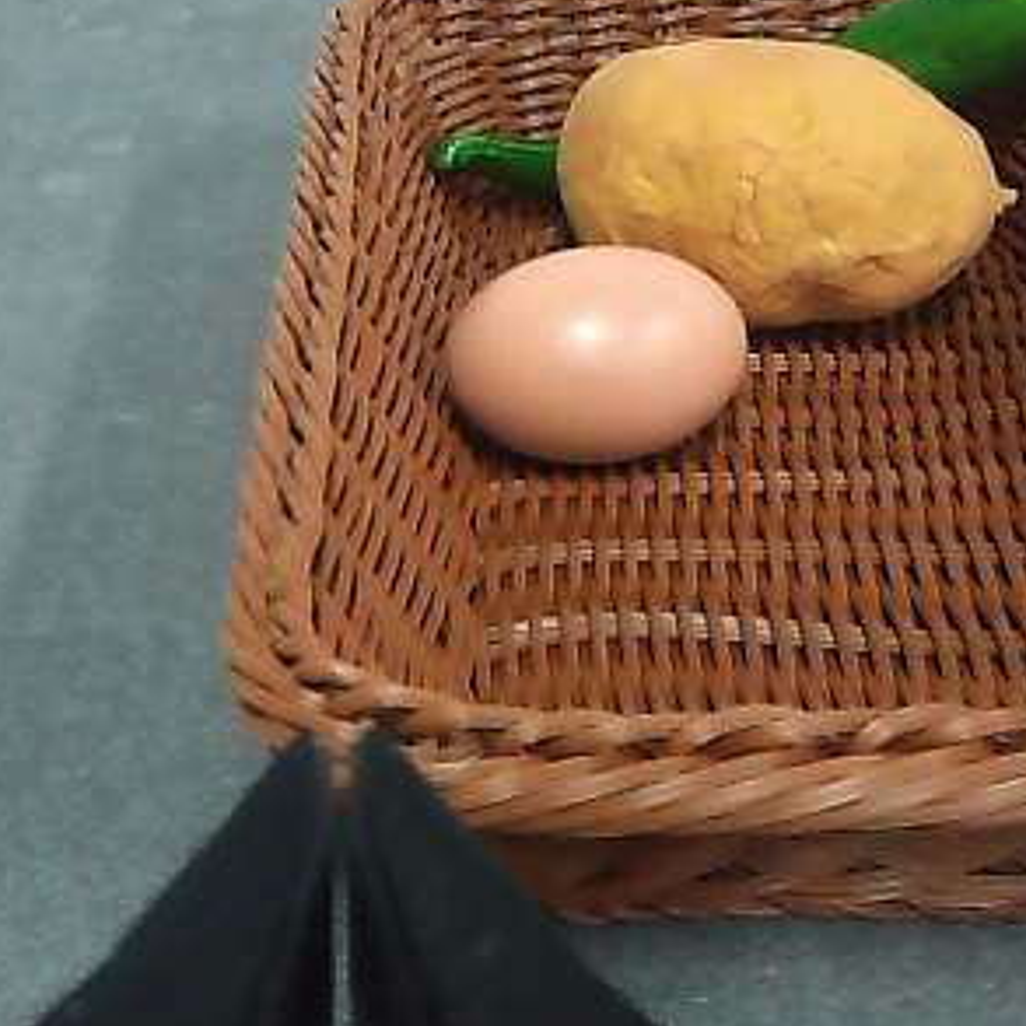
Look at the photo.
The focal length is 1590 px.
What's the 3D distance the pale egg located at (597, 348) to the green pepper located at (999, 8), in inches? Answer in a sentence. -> They're about 5.6 inches apart.
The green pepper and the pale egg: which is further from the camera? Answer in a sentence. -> The green pepper is further.
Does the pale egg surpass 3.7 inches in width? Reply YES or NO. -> NO.
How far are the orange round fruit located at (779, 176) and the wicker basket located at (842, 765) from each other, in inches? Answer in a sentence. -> It's about 6.4 inches.
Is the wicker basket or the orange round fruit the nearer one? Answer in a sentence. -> It looks like the wicker basket is nearer.
